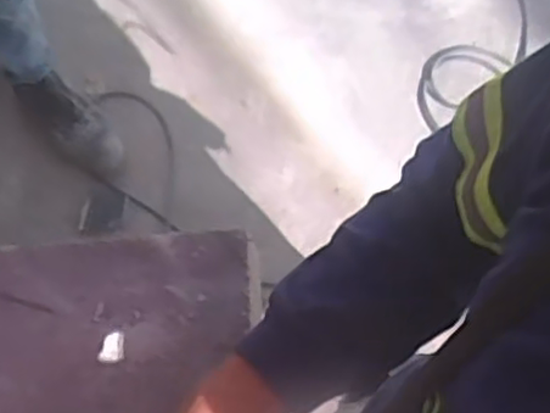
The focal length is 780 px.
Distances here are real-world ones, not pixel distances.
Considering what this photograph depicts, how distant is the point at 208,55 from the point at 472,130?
129.5cm

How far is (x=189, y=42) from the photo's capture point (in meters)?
1.72

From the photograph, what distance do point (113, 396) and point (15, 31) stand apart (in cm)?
86.0

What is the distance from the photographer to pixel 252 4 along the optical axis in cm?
172.3

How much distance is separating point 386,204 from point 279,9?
127.2 cm

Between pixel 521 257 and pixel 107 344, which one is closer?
pixel 521 257

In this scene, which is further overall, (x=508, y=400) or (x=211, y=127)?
(x=211, y=127)

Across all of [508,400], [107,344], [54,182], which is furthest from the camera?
[54,182]

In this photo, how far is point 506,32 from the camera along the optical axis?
5.519 ft

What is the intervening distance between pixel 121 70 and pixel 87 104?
107mm

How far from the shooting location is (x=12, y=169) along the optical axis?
1.56 metres

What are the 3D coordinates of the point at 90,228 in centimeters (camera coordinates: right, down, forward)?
(-36.5, 4.5, 155.3)

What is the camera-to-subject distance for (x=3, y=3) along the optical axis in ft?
4.34

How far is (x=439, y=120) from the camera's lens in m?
1.66

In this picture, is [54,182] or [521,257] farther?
[54,182]

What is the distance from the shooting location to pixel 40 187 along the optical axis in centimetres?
155.2

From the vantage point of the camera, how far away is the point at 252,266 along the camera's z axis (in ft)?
2.52

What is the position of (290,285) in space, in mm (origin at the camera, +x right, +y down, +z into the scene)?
(11, 55, 533)

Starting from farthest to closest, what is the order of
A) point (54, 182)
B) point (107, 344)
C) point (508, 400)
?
point (54, 182), point (107, 344), point (508, 400)

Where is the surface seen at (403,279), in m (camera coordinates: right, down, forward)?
(0.085, 0.048, 0.510)

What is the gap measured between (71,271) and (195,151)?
867 millimetres

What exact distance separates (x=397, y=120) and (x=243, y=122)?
32.0cm

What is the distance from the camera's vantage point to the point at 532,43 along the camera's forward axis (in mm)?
1745
